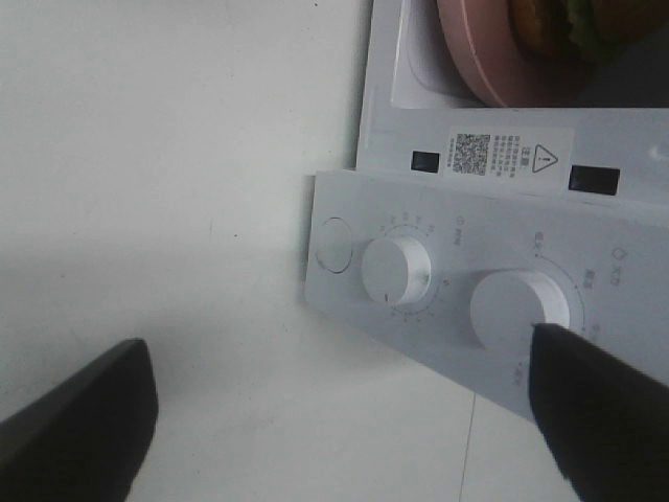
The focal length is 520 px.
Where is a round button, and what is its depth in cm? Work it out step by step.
Pixel: (335, 244)
Opposite edges: (333, 218), (333, 273)
Size in the image = 273 - 218 = 55 px
Physical size ~ 3.4 cm
Depth = focal length * physical size / size in the image = 520 * 3.4 / 55 = 32.1 cm
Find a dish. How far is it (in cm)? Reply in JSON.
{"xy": [476, 52], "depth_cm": 32.0}
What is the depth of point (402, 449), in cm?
50.8
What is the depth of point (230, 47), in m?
0.304
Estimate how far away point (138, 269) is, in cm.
30.1
